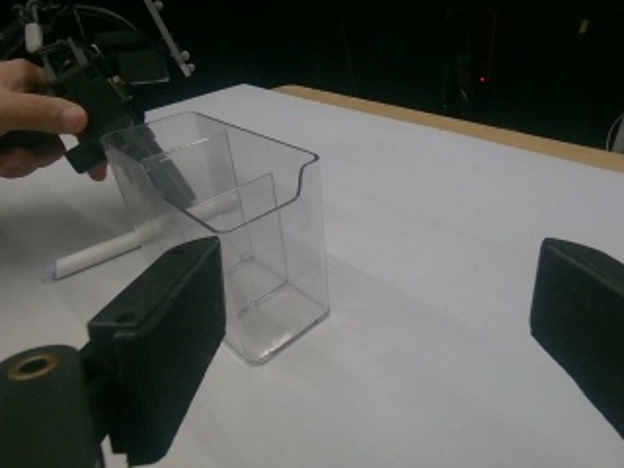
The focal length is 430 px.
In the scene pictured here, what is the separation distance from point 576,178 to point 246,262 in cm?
33.6

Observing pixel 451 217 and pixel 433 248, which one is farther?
pixel 451 217

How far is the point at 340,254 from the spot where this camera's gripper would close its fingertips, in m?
0.195

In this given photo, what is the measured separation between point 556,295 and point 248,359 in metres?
0.171

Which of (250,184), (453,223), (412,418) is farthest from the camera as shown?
(453,223)

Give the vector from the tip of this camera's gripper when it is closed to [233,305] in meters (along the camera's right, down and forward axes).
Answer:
(-0.051, 0.027, 0.089)

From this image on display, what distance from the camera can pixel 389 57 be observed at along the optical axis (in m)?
1.645

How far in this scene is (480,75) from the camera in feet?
6.941

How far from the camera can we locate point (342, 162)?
44.4 cm

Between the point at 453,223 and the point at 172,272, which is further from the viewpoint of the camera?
the point at 453,223

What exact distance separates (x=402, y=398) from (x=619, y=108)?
5.961 ft

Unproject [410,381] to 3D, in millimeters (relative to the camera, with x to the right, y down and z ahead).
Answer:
(50, 74, 211)

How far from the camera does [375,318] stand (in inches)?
9.83

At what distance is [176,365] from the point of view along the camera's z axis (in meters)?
0.072

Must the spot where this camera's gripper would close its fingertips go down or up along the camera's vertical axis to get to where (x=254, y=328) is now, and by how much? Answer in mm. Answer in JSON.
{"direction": "down", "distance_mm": 41}

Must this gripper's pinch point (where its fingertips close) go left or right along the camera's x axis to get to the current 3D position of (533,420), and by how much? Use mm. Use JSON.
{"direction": "right", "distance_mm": 87}

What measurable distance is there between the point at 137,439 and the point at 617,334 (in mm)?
80

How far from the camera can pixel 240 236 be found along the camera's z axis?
184 millimetres

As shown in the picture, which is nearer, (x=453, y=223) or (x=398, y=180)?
(x=453, y=223)

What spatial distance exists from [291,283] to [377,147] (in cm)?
29.7

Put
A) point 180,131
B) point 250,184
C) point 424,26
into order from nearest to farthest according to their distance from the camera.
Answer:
point 250,184 → point 180,131 → point 424,26

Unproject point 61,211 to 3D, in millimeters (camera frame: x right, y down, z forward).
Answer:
(-228, -21, 394)

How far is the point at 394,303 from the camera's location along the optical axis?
26.0 cm

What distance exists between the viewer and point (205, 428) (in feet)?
0.654

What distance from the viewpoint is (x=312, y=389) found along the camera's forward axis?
0.213 metres

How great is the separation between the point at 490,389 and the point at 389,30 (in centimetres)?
164.0

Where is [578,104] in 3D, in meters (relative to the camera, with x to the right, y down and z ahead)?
(1.085, -0.529, 1.669)
